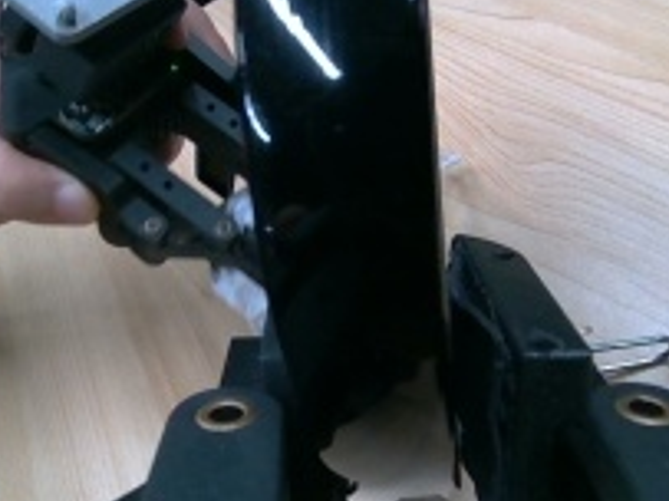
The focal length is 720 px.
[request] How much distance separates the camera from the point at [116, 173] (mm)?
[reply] 227 millimetres
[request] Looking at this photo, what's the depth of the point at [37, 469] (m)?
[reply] 0.306 metres
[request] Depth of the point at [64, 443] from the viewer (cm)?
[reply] 31.1 centimetres
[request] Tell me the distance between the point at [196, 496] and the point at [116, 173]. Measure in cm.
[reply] 18.2 centimetres
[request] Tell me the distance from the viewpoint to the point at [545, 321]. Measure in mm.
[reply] 80 millimetres
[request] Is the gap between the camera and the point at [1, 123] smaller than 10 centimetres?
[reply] No
